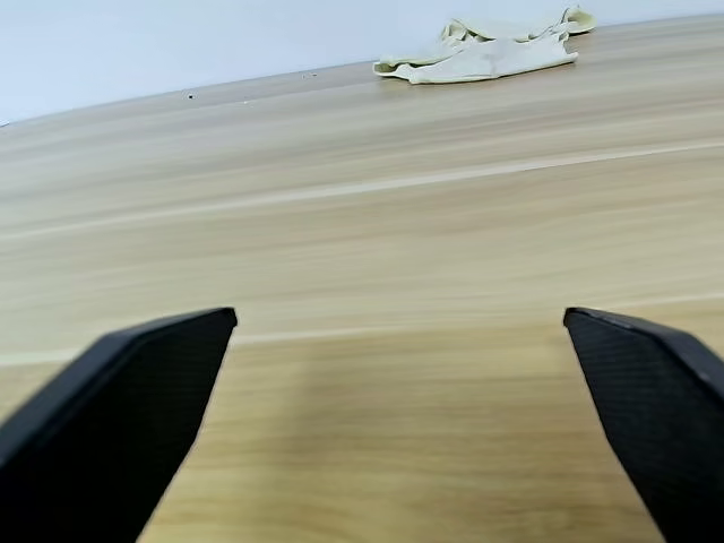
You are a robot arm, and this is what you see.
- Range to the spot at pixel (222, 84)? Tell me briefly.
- Estimated at 56.3 cm.
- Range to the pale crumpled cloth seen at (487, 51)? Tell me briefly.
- Estimated at 38.7 cm.
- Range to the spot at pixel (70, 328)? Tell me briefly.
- Estimated at 17.0 cm.
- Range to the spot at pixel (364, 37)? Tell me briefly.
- Estimated at 50.6 cm.
